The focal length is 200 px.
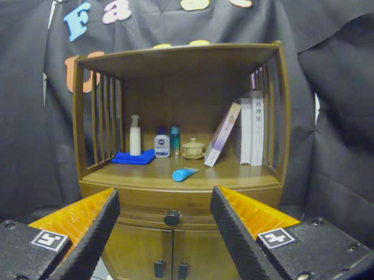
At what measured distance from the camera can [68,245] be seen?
6.5 centimetres

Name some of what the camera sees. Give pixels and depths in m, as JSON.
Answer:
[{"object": "lidded ceramic jar", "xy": [193, 149], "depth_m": 0.727}, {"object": "dark round knob", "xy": [172, 218], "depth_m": 0.452}, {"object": "blue tube", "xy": [185, 174], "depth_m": 0.523}, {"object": "small white bottle", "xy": [161, 143], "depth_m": 0.770}, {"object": "folded blue cloth", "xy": [132, 157], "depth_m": 0.681}]

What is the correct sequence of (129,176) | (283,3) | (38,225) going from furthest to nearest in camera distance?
(283,3) > (129,176) > (38,225)

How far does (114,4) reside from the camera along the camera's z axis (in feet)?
3.50

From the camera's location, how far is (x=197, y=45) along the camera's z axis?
42.6cm

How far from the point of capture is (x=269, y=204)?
0.45 meters

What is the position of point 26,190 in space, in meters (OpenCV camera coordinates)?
(-1.042, 0.448, 0.931)

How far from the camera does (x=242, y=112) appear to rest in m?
0.60

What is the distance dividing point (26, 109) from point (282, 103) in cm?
139.2

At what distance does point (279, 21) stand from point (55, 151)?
1892 millimetres

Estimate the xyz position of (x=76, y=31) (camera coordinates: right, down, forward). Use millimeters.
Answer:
(-829, -925, 1079)

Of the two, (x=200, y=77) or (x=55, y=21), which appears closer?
(x=200, y=77)

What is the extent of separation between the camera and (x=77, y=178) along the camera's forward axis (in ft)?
3.89

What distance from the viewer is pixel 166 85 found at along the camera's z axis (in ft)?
2.52

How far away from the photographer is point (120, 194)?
0.48 m

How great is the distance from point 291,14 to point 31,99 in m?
1.90

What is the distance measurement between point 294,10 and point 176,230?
146.6cm

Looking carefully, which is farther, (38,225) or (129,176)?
(129,176)
